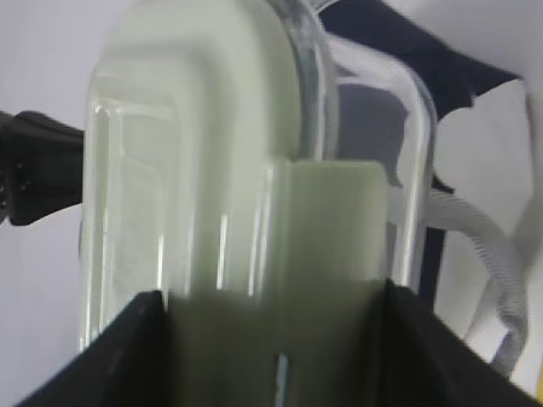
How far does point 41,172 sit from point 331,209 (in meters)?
0.252

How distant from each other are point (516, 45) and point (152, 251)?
332mm

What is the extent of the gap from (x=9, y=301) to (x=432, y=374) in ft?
2.631

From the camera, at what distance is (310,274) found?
0.309 ft

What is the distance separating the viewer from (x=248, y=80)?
0.096 metres

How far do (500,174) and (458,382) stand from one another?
272mm

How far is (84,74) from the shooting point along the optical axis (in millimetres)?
746

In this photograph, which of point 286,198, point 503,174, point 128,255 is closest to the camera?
point 286,198

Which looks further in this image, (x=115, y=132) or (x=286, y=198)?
(x=115, y=132)

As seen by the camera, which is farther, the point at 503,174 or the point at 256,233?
the point at 503,174

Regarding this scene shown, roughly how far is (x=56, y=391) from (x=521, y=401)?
6.2 centimetres

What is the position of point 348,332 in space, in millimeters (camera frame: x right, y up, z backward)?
(13, -22, -99)

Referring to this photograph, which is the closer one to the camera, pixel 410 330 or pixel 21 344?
pixel 410 330

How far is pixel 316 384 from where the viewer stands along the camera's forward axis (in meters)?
0.096

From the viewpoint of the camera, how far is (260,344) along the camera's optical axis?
0.311ft

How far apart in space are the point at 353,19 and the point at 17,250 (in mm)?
632

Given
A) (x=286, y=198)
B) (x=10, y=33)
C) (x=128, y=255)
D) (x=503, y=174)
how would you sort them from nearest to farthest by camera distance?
(x=286, y=198), (x=128, y=255), (x=503, y=174), (x=10, y=33)

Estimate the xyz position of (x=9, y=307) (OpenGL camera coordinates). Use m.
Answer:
(-0.347, -0.138, -0.794)

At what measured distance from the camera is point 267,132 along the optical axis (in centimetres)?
9.3

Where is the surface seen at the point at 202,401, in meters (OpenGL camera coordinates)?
(-0.012, -0.035, -0.105)

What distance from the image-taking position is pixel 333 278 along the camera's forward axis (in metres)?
0.096

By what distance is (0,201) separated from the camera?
315 mm

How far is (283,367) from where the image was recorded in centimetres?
9.4
